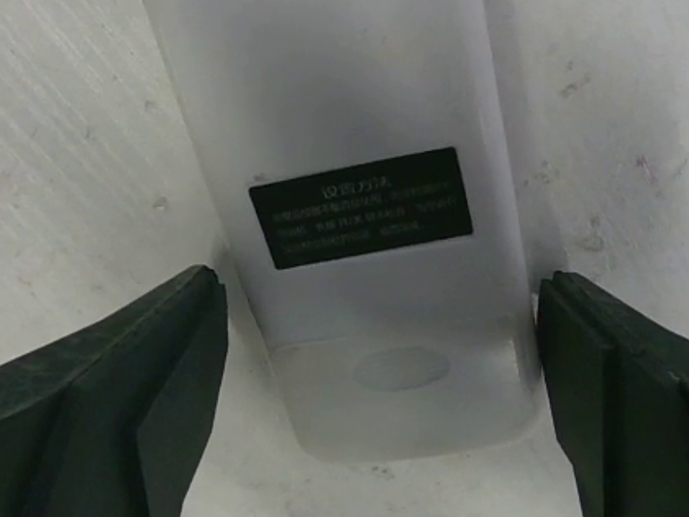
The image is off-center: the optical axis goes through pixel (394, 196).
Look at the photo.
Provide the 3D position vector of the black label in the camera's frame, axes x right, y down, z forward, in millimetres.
(-6, 2, 124)
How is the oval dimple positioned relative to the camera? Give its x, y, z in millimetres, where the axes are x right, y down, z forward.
(1, 34, 139)
